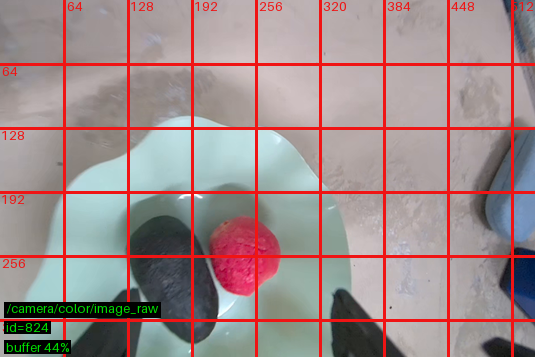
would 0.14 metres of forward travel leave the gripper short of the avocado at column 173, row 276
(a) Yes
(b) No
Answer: (b) No
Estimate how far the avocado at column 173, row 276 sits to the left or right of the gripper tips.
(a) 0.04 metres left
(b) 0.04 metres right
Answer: (a) 0.04 metres left
